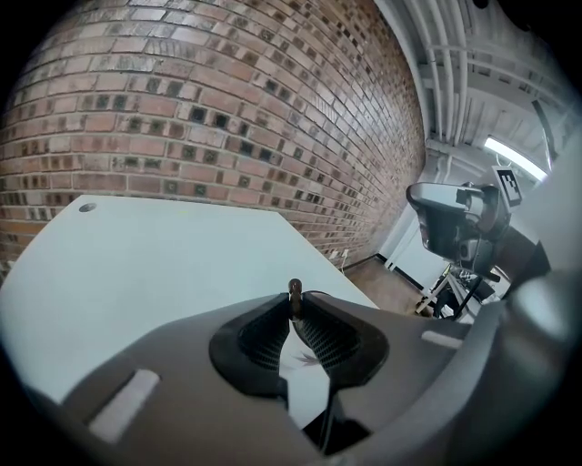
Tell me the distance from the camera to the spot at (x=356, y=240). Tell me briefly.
Maybe 1494 mm.

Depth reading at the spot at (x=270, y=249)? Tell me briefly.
Estimated at 375 mm.

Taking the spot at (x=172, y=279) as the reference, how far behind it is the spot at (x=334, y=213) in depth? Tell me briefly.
Close to 766 mm.

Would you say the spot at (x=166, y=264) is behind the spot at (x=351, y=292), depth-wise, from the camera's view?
no

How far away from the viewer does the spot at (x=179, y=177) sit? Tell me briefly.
356 mm or so.

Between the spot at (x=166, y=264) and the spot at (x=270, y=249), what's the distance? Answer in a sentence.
My estimate is 247 mm.

